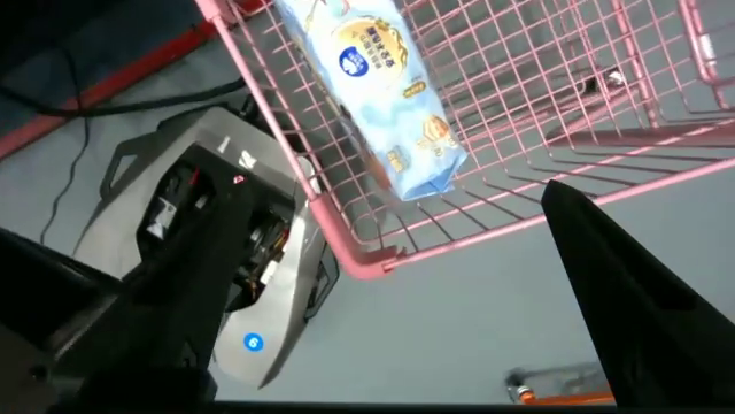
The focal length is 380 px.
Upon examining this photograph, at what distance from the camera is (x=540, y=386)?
1.133m

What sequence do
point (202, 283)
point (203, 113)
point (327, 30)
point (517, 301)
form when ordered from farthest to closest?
point (517, 301) → point (203, 113) → point (327, 30) → point (202, 283)

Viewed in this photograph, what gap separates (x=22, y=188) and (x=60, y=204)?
0.116 meters

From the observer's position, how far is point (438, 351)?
1.120 metres

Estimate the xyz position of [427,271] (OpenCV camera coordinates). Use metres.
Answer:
(0.187, 0.173, 1.029)

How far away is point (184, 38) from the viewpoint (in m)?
0.900

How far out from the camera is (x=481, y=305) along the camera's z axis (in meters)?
1.050

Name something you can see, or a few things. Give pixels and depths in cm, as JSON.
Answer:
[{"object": "wipes pack", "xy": [379, 79], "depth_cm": 29.5}]

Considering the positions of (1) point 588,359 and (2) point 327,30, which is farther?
(1) point 588,359

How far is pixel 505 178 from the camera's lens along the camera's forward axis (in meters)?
0.895

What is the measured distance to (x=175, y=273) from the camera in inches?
3.62

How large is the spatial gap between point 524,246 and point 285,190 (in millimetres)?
627

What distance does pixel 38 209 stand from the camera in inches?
46.36

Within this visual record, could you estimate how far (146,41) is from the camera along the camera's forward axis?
0.896m

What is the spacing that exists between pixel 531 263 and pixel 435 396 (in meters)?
0.531

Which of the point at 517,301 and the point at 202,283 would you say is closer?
the point at 202,283

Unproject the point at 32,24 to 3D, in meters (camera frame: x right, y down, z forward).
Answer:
(-0.776, -0.440, 0.899)

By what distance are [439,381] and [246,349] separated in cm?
60.6
